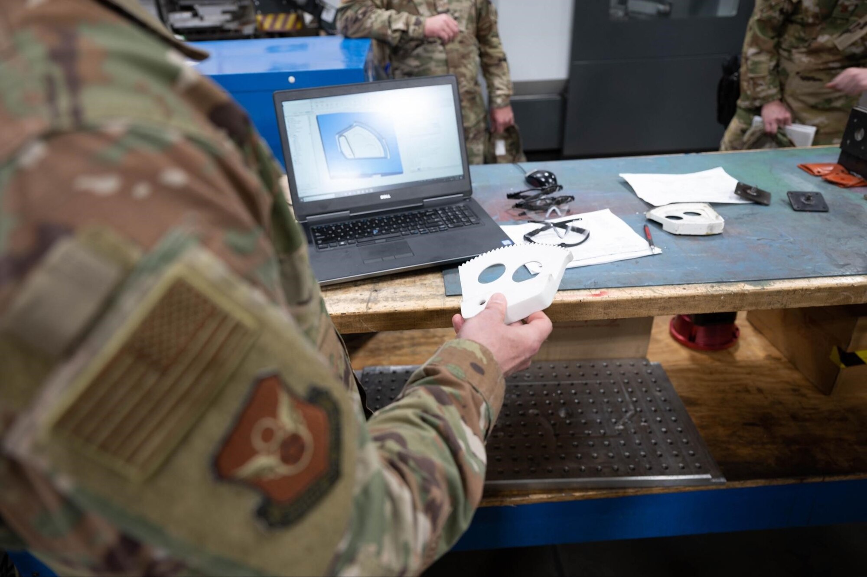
From the camera's point of view, which is nearer: the laptop or the white 3d printed part located at (507, 286)?
the white 3d printed part
is the laptop keyboard closer than 200 cm to the camera
Return a boolean.
true
From this vantage point, how far off is the surface at (134, 387)?
47.1 cm
Distance of the surface at (132, 307) from the lens?
46.1 cm
What's the distance between the laptop located at (381, 177) and the laptop keyboard located at (392, 227)?
12.5 cm
